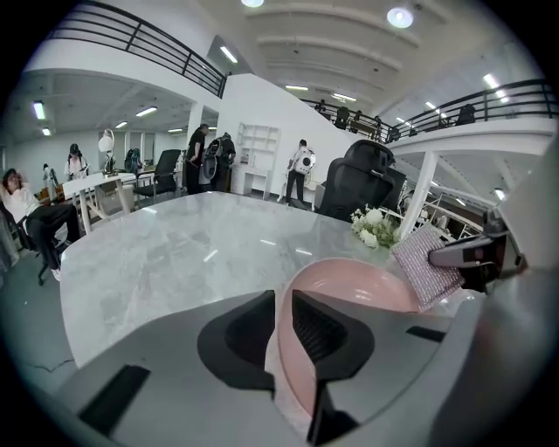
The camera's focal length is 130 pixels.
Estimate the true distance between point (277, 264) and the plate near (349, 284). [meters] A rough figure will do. 0.14 m.
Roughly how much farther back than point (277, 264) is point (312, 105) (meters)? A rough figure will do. 3.53 m.
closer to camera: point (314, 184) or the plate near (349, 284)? The plate near (349, 284).
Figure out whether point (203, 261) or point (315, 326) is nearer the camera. Point (315, 326).
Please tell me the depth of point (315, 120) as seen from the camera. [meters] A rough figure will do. 2.79 m.
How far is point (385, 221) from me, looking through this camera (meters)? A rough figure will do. 0.41 m.
